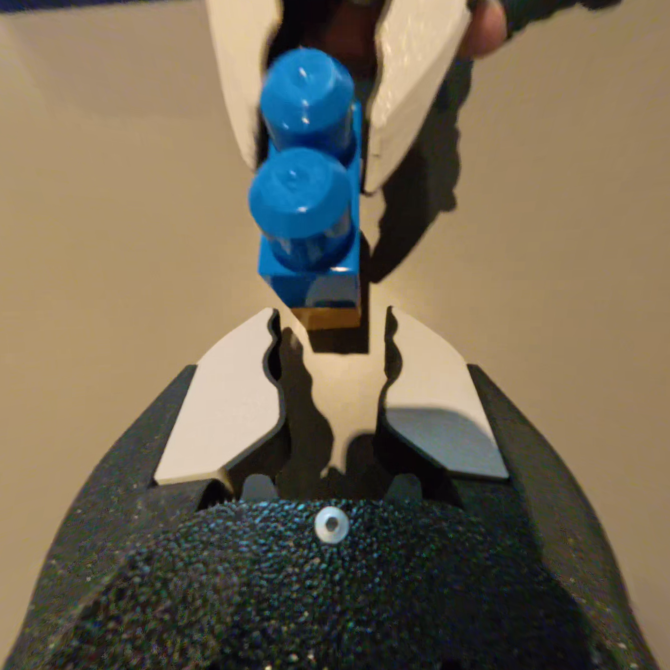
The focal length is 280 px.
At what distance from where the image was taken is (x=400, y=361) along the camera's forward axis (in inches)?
3.74

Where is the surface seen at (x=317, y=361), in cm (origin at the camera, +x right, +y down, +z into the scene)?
(-1.0, 1.5, 15.7)

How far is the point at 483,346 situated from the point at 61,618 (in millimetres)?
167

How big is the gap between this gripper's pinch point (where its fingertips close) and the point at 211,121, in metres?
0.172

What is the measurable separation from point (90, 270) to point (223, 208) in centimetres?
9.4

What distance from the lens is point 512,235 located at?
6.34 inches

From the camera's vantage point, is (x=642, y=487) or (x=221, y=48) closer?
(x=221, y=48)

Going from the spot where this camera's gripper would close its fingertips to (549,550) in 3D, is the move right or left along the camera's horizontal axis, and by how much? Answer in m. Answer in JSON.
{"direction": "right", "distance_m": 0.039}

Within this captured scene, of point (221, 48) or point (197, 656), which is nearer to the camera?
point (197, 656)

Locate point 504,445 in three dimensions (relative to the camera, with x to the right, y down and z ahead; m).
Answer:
(0.041, 0.027, 0.069)

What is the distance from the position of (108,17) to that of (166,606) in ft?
1.251

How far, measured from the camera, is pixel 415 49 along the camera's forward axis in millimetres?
85

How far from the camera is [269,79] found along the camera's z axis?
77mm

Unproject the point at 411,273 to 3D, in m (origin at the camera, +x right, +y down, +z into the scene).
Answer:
(0.044, -0.035, 0.162)

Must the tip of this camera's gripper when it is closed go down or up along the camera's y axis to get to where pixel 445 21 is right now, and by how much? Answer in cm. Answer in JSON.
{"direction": "up", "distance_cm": 8.3}

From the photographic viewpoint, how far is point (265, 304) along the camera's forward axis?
0.547 ft

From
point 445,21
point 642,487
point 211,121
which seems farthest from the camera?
point 211,121

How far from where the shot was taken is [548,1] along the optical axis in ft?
0.621

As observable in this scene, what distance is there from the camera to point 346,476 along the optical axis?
0.474 feet

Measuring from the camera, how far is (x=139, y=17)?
8.76 inches

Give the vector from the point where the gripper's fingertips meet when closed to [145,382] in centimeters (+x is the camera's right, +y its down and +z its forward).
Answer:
(-11.0, 3.8, 1.9)

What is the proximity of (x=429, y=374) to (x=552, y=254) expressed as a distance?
127mm

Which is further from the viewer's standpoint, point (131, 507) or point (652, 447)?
point (652, 447)

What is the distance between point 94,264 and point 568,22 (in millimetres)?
348

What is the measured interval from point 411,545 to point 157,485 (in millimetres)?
52

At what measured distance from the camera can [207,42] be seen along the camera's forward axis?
0.211 m

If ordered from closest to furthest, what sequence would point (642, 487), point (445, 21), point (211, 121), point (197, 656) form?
point (197, 656) → point (445, 21) → point (642, 487) → point (211, 121)
